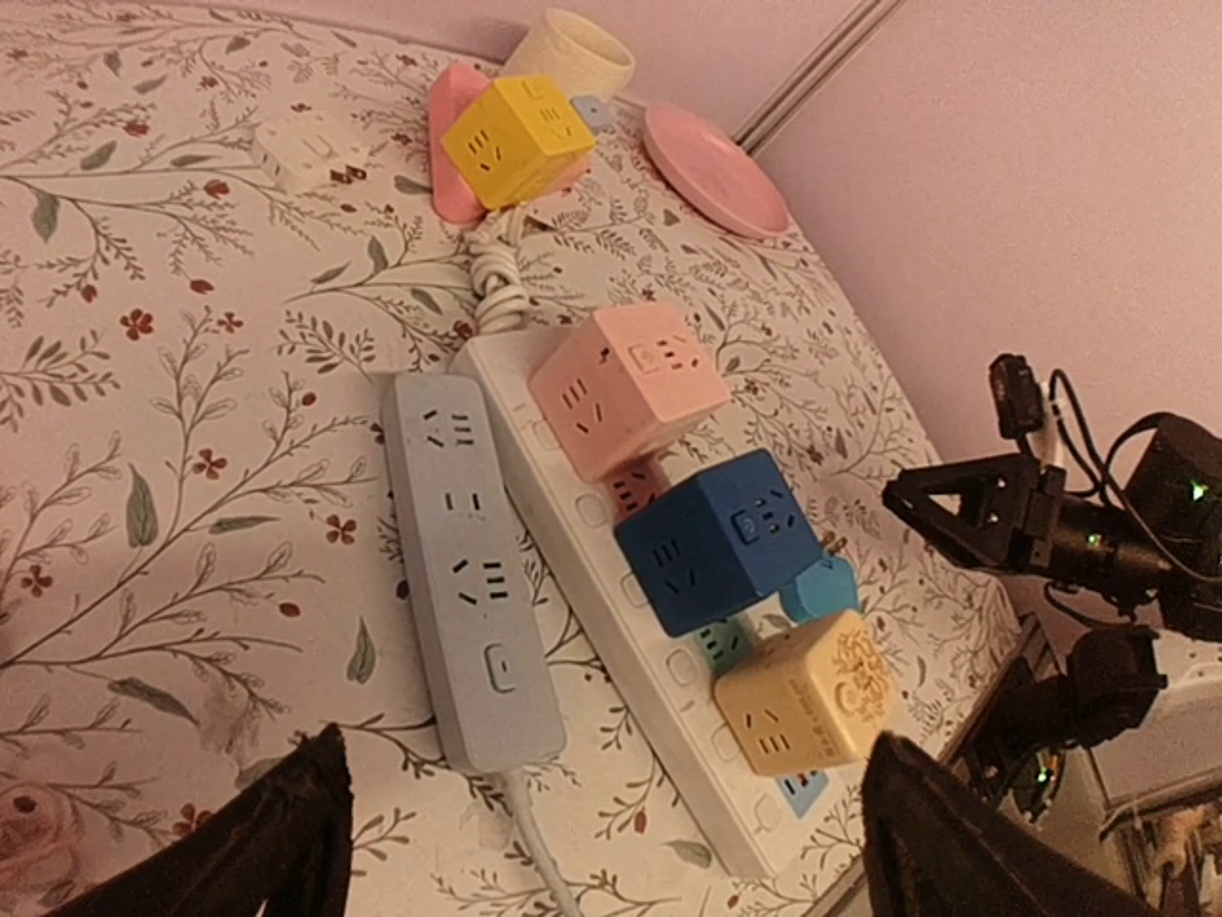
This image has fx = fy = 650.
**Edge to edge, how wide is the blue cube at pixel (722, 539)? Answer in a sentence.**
The width across the blue cube at pixel (722, 539) works out to 0.057 m.

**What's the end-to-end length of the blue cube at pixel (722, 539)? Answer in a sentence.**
The physical length of the blue cube at pixel (722, 539) comes to roughly 0.081 m.

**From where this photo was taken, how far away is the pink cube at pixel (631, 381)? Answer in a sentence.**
The camera sees the pink cube at pixel (631, 381) at a depth of 0.269 m.

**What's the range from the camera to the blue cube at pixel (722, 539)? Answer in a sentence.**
Seen from the camera, the blue cube at pixel (722, 539) lies at a depth of 0.256 m.

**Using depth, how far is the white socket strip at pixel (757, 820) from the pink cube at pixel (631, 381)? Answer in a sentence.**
Taking depth into account, the white socket strip at pixel (757, 820) and the pink cube at pixel (631, 381) are 0.207 m apart.

